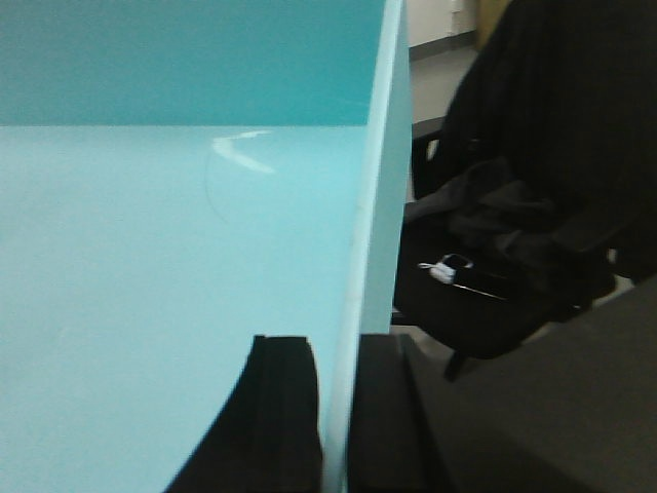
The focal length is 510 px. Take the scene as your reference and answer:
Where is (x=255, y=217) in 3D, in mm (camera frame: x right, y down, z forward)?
(-34, -6, 236)

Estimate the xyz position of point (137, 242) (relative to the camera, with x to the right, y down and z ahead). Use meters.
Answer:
(-0.088, 0.006, 0.236)

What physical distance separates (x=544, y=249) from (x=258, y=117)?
79.2cm

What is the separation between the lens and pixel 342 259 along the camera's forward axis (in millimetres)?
240

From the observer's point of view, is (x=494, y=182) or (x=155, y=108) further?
(x=494, y=182)

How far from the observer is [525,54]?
1039 mm

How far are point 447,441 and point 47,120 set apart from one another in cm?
26.7

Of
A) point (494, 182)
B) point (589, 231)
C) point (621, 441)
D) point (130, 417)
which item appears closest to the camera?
point (130, 417)

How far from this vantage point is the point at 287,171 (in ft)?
0.788

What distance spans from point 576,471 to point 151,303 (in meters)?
0.396

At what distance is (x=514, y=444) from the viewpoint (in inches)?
2.94

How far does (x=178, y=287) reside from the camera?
0.232 m

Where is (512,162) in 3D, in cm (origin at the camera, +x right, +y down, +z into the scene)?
(41.9, -15.2, 115.9)

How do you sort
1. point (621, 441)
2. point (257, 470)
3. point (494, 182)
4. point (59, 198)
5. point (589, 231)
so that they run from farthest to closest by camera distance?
point (494, 182), point (589, 231), point (621, 441), point (59, 198), point (257, 470)

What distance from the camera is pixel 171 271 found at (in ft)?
0.763

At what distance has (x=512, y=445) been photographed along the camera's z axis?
0.243 feet

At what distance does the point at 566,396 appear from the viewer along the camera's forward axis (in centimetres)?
53.1

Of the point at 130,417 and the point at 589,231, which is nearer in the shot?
the point at 130,417

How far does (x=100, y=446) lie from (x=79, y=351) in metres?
0.042

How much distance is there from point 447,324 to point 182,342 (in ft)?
2.858

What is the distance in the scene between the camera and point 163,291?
232 millimetres

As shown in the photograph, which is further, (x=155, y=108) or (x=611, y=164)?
(x=611, y=164)

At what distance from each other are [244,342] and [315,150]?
0.313ft
